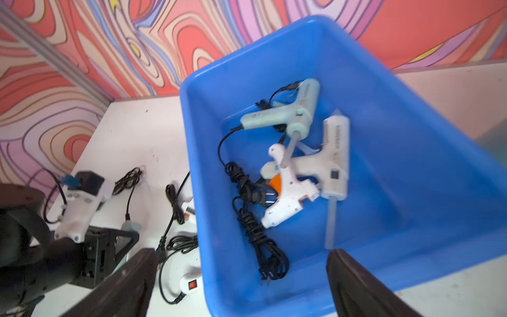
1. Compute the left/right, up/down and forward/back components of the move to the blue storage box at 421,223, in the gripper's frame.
Right 24.3cm, then down 9.8cm, then forward 12.1cm
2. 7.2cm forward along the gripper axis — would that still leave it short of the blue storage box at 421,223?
Yes
